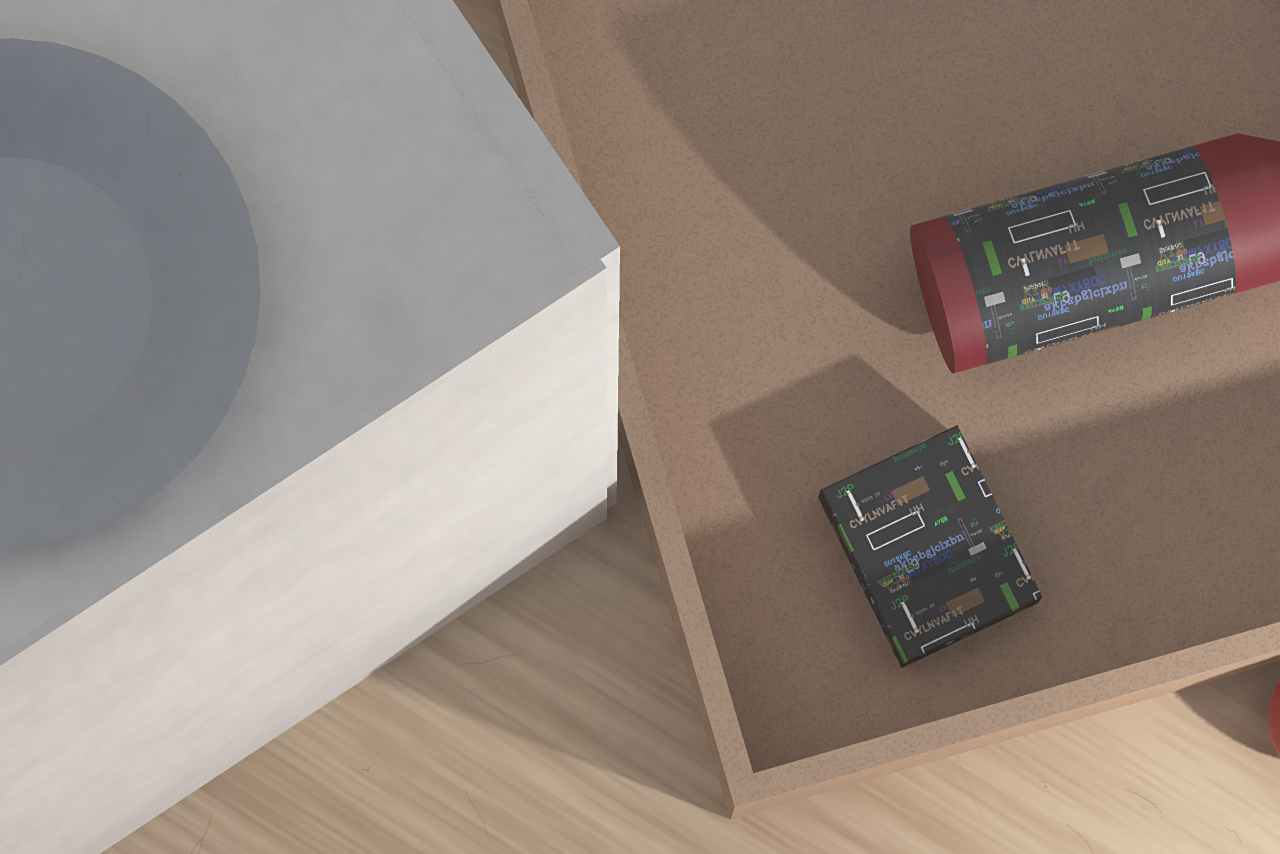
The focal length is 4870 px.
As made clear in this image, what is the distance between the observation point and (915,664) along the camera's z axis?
7.214ft

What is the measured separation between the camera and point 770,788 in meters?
2.118

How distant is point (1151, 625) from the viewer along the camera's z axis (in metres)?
2.202

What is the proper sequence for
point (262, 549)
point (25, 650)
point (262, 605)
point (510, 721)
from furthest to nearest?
point (510, 721)
point (262, 605)
point (262, 549)
point (25, 650)

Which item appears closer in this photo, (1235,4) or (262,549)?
(262,549)

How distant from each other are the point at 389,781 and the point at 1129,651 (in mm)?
339

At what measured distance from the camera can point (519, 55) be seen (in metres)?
2.167

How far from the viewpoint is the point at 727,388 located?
7.275ft

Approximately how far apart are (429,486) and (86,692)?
0.497 ft

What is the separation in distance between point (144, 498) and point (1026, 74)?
0.771 m

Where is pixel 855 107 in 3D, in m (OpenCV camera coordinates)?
(0.099, -0.147, 2.238)

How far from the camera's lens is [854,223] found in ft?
7.315

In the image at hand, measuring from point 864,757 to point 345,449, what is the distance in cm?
55.9

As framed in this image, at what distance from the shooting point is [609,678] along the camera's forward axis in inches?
86.61

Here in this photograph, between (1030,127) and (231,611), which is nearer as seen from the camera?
(231,611)

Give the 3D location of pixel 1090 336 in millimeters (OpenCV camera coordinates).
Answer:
(206, -41, 2222)

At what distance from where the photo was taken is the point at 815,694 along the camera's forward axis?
2196 millimetres
